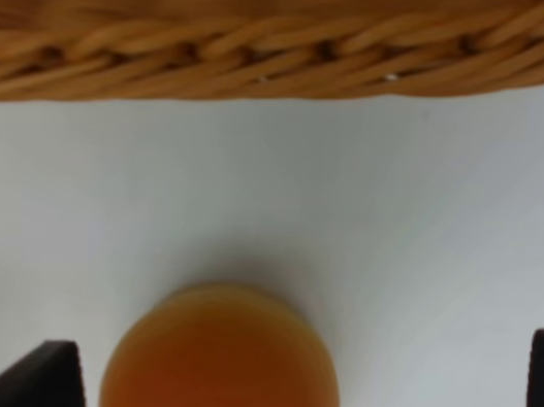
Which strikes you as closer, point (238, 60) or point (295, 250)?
point (238, 60)

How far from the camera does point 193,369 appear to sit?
0.157 meters

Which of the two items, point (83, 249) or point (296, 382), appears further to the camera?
point (83, 249)

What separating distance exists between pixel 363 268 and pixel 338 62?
3.64 inches

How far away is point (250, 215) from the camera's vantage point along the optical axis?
19.9 cm

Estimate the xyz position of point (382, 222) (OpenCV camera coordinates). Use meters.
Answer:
(0.036, 0.006, 0.200)

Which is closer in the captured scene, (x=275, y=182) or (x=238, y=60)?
(x=238, y=60)

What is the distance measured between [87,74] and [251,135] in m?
0.077

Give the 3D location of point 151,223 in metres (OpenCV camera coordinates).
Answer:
(-0.038, 0.006, 0.198)

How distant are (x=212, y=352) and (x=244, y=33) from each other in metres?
0.080

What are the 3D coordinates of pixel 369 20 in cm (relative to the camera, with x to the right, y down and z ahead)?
(1.9, -3.7, 12.5)

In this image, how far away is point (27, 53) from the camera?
12.3 centimetres

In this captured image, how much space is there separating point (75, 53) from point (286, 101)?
0.083m

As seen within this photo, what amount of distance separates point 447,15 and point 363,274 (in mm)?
98

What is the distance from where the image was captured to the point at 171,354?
161 mm

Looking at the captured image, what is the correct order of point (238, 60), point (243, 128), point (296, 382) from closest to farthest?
point (238, 60) → point (296, 382) → point (243, 128)

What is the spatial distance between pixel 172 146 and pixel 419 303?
95 mm

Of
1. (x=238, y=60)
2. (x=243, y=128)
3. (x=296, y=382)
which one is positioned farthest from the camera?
(x=243, y=128)

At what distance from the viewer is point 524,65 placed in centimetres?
12.8

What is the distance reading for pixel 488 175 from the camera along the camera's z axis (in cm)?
19.9

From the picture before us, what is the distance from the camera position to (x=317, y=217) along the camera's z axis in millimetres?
199

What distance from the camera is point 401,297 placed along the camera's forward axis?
0.666 feet

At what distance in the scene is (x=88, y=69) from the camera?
124mm
